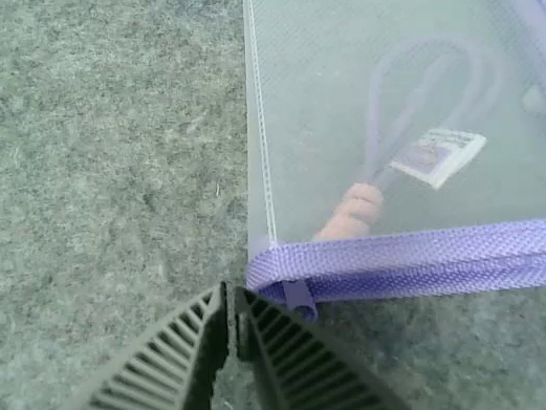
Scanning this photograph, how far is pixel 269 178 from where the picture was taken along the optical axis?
0.610 ft

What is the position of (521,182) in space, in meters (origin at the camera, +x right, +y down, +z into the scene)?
(0.091, -0.008, 0.176)

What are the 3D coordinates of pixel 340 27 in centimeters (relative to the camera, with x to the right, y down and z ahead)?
(3.1, -8.1, 22.2)

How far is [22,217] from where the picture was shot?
17.6 centimetres

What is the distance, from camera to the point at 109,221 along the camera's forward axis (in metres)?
0.18

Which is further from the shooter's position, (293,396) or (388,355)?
(388,355)

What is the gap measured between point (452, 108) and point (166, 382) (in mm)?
166

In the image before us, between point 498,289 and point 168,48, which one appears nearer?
point 498,289

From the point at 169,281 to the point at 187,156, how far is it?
0.169 feet

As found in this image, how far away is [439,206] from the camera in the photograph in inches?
6.83

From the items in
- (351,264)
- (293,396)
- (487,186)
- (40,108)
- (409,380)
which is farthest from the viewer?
(40,108)

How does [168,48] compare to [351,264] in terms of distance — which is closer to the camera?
[351,264]

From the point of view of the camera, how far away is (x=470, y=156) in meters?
0.18

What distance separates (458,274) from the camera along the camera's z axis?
0.17m

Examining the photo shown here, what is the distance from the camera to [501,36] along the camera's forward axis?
0.22 m

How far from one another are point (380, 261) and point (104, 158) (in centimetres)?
11.8

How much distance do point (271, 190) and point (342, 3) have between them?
10.5 cm

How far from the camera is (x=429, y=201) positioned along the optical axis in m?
0.17

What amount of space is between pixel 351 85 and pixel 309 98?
0.065ft

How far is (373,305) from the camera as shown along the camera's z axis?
16.5 centimetres

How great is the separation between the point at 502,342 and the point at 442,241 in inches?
2.33

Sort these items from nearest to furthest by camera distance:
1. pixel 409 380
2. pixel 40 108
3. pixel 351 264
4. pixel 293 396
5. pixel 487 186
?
pixel 293 396
pixel 351 264
pixel 409 380
pixel 487 186
pixel 40 108

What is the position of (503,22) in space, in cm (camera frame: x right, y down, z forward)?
(10.6, -8.4, 22.3)
